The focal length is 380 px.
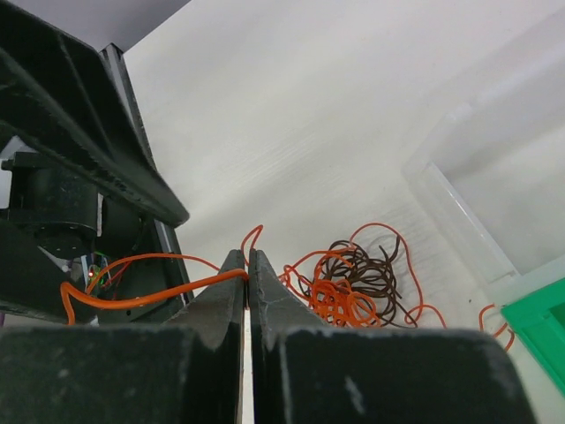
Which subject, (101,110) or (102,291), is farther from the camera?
(102,291)

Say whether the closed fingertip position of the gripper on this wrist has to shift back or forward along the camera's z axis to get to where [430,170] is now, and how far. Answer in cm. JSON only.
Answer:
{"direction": "forward", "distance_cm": 14.0}

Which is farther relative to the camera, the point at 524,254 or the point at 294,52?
the point at 294,52

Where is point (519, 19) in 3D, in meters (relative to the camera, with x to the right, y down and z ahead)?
(0.202, -0.164, 0.343)

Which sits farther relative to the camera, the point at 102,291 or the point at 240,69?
the point at 240,69

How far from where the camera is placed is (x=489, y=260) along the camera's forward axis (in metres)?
0.264

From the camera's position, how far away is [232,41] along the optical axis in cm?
46.2

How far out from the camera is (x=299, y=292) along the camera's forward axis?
34.4 centimetres

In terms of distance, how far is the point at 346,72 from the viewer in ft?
1.282

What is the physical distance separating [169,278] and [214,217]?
80 millimetres

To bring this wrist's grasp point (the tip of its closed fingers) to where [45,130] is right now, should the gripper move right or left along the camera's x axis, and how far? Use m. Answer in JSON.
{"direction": "left", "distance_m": 0.054}

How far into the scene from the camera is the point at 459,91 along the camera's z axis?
13.55 inches

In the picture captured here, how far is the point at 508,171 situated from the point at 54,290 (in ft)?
1.051

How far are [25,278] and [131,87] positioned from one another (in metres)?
0.432

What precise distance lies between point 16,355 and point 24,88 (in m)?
0.093

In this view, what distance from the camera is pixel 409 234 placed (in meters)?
0.326

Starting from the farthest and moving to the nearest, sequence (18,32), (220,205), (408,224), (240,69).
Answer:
(240,69), (220,205), (408,224), (18,32)

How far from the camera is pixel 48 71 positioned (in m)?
0.117

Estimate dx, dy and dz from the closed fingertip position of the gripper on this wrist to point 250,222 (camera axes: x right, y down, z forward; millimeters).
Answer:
(-19, -7, 236)

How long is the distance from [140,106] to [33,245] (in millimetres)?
377

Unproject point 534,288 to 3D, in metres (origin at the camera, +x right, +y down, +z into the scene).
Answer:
(0.149, 0.045, 0.238)

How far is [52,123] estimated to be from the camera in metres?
0.104

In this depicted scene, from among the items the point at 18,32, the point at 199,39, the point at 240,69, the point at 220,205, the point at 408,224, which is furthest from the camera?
the point at 199,39

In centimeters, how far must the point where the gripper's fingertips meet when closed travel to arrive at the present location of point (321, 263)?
19.9

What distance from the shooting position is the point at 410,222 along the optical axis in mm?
328

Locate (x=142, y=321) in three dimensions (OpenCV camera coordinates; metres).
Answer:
(-0.150, 0.117, 0.397)

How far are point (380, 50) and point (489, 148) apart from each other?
143 millimetres
